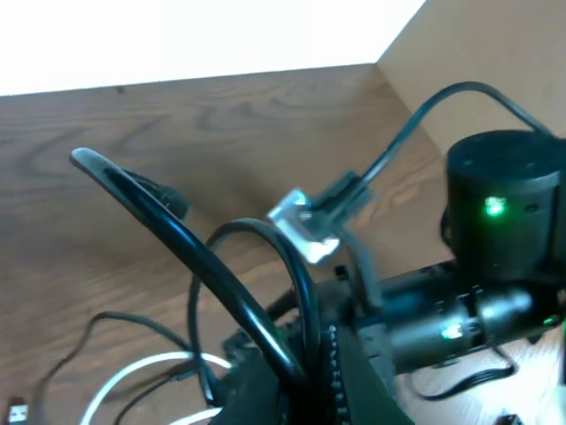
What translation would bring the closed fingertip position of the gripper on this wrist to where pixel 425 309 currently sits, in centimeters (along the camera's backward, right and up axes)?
(-11.4, 7.3, -2.1)

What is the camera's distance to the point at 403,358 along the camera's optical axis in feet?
0.68

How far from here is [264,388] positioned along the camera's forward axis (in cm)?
6.5

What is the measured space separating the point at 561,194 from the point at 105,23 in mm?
509

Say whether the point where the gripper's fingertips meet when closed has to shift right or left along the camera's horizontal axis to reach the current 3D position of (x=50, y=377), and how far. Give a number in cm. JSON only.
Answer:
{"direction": "left", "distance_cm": 22.4}

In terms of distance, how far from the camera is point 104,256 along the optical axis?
44.8 cm

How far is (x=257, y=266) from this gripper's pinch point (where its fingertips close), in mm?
438

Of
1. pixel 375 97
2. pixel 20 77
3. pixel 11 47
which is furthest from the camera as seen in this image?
pixel 375 97

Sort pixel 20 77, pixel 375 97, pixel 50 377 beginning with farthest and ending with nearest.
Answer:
1. pixel 375 97
2. pixel 20 77
3. pixel 50 377

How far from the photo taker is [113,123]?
53.8 centimetres

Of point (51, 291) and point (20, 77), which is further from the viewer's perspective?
point (20, 77)

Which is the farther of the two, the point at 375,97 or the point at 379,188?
the point at 375,97

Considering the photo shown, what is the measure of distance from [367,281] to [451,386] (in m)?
0.47

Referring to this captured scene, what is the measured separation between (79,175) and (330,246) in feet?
1.28

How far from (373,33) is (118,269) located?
0.72 m

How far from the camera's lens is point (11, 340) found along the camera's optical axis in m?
0.38

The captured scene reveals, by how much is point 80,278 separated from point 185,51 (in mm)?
357

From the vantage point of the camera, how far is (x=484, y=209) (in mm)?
174

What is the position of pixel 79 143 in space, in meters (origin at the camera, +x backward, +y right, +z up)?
(-0.503, -0.255, 0.087)

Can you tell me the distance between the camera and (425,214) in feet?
2.48

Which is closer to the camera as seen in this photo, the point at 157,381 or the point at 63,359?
the point at 63,359

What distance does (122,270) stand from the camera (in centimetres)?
44.9

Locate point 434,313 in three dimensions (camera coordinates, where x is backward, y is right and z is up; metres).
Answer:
(-0.208, 0.085, -0.056)

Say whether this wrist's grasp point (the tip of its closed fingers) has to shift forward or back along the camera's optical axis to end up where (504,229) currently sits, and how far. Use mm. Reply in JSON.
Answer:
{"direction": "forward", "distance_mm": 79}

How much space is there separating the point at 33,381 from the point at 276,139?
1.524 feet

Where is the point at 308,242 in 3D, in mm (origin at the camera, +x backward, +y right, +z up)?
(-209, 14, -16)

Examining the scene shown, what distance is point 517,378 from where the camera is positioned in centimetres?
64.5
